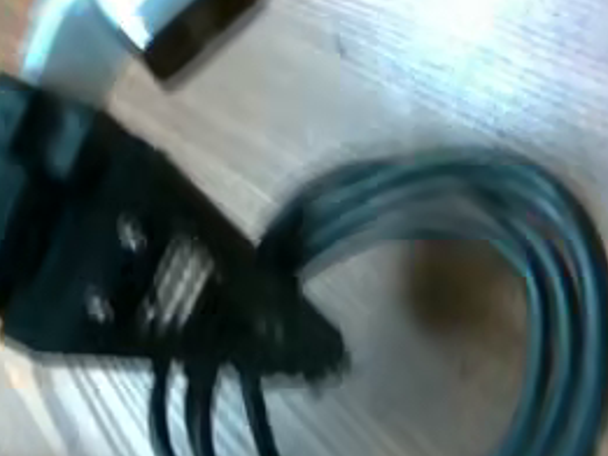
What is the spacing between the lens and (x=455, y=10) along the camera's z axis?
31.2 cm

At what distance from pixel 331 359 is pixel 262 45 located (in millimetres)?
205

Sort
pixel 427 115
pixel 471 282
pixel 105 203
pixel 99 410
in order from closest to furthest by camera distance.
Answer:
pixel 105 203 < pixel 471 282 < pixel 427 115 < pixel 99 410

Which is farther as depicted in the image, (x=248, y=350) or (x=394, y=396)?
(x=394, y=396)

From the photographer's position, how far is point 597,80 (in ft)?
0.905

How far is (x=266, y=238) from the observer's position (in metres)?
0.216

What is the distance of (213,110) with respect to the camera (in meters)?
0.377

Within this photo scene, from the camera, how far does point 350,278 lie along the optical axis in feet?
1.025

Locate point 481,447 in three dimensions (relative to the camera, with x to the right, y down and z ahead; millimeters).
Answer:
(59, 75, 270)

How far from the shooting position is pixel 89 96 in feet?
0.691

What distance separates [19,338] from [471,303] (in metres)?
0.161

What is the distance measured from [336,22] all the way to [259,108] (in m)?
0.050

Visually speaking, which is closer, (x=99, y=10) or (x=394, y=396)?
(x=99, y=10)

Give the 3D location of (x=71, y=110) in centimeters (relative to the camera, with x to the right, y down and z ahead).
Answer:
(-5.7, -2.9, 18.2)

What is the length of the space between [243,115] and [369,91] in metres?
0.067

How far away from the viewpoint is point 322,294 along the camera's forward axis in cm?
31.8

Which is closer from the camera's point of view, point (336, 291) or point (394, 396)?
point (394, 396)

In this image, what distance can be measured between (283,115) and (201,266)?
0.529 feet

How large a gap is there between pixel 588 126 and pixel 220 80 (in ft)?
0.567

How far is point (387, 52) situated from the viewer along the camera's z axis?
1.066ft

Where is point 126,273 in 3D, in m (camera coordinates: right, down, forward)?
(-0.047, 0.012, 0.197)

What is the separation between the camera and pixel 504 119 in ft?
0.956

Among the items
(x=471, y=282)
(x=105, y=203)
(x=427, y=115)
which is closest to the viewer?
(x=105, y=203)
